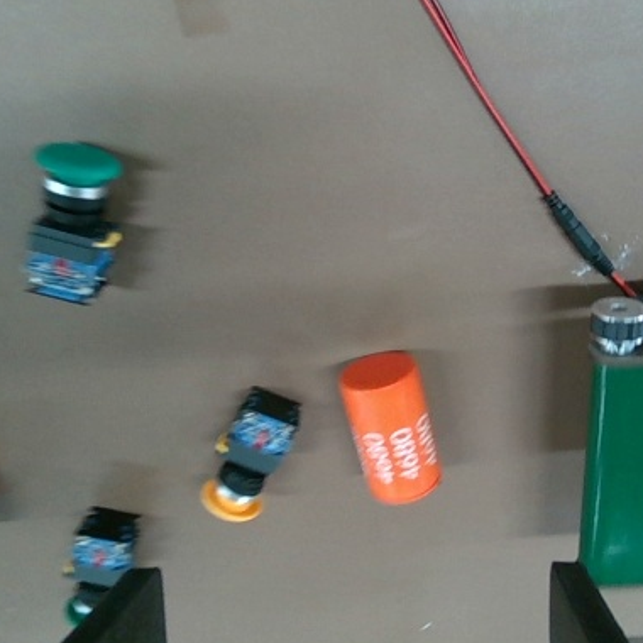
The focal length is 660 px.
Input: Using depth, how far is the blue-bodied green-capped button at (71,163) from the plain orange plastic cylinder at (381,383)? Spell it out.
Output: one hundred ninety-three millimetres
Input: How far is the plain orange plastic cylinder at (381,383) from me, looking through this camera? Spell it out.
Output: three hundred sixty-six millimetres
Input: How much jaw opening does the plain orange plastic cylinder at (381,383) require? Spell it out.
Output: forty-five millimetres
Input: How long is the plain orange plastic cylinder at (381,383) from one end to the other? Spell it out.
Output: ninety millimetres
